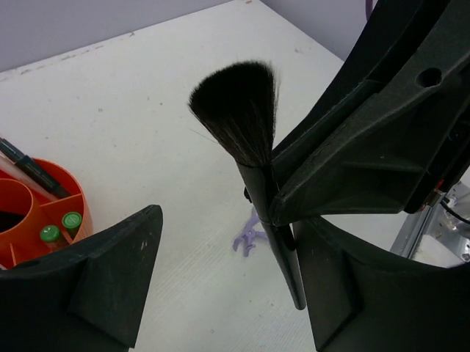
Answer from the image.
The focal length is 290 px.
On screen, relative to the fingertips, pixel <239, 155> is higher.
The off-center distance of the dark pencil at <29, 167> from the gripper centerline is 8.9 inches left.
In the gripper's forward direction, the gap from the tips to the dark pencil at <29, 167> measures 5.1 inches.
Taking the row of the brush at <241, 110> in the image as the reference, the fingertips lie below it.
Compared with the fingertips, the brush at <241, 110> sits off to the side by 0.3 inches right.
